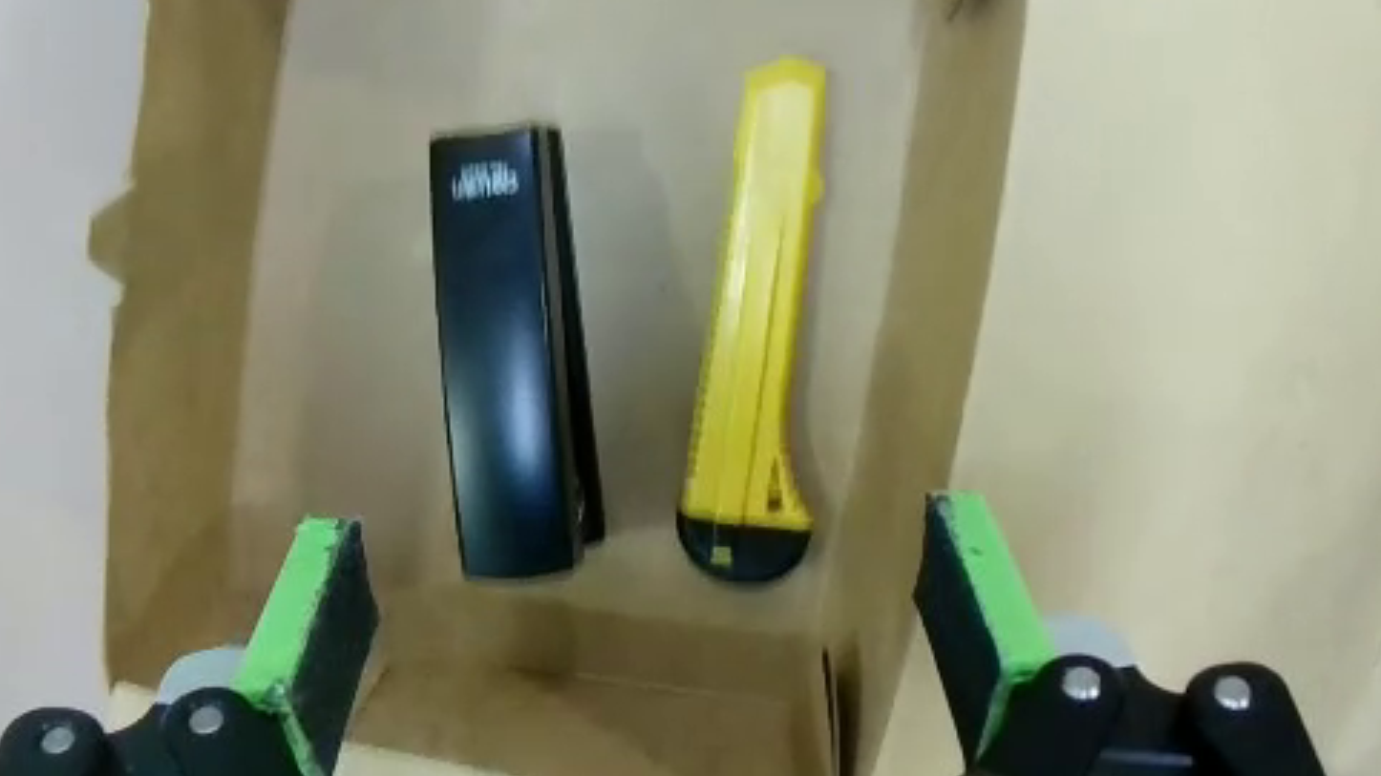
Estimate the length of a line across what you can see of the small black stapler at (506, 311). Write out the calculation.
Physical size ~ 10.8 cm
Edge pixels: (487, 133), (536, 576)
Size in pixels = sqrt((536 - 487)**2 + (576 - 133)**2) = 446 px
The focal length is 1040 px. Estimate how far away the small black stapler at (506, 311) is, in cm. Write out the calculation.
Distance = focal length * physical size / size in pixels = 1040 * 10.8 / 446 = 25.2 cm
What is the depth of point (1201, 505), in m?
0.195
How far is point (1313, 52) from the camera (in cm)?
18.9
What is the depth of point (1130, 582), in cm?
19.6
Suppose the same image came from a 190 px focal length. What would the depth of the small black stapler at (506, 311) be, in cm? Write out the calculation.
Distance = focal length * physical size / size in pixels = 190 * 10.8 / 446 = 4.6 cm
